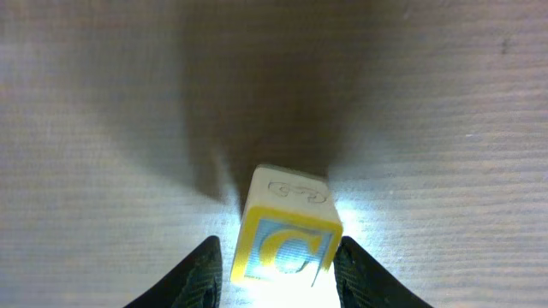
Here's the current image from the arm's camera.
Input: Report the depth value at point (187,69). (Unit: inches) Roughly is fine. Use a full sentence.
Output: The estimated depth of point (187,69) from the camera is 4 inches.
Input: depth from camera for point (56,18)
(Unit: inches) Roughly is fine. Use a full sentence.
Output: The estimated depth of point (56,18) from the camera is 4 inches.
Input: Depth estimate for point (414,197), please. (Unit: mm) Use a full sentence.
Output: Point (414,197) sits 112 millimetres from the camera.
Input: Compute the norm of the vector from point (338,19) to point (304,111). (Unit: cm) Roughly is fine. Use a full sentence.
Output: The vector from point (338,19) to point (304,111) has a length of 3 centimetres.
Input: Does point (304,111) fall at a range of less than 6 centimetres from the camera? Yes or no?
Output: No
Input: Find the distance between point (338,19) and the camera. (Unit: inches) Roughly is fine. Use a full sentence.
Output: The distance from the camera to point (338,19) is 4 inches.
